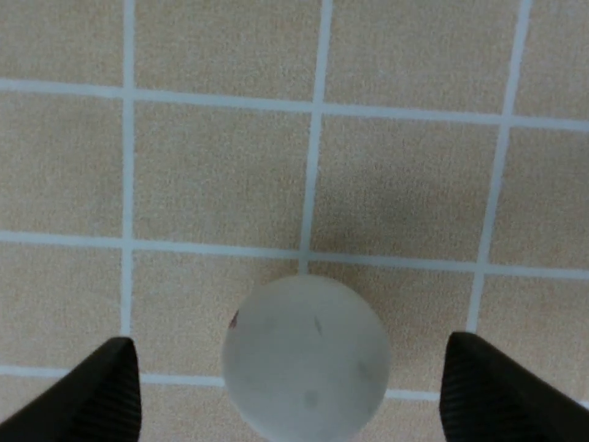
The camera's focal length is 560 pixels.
**Question:** Point column 103, row 26 closer than 0.08 m to the lens? Yes or no?
**Answer:** No

**Question:** Please report the distance between the lens and point column 299, row 352. Answer in metres.
**Answer:** Somewhere near 0.116 m.

**Question:** Need the closer of point column 170, row 143 and point column 354, row 425 to the camera.
**Answer:** That's point column 354, row 425.

**Question:** Please estimate how far point column 550, row 391 lies from point column 103, row 26. Answer in metres.
**Answer:** Best guess: 0.122 m.

**Question:** Distance of point column 35, row 337 from the lens, in metres?
**Answer:** Point column 35, row 337 sits about 0.149 m away.

**Question:** Depth estimate for point column 204, row 336, please. Answer in metres.
**Answer:** 0.151 m, roughly.

**Question:** Please compute the straight-line distance between point column 354, row 425 and point column 170, row 143. Answer in metres.
**Answer:** It's about 0.080 m.

**Question:** Please tell me the depth of point column 550, row 391 as seen from the camera. Answer in metres.
**Answer:** Its depth is about 0.090 m.

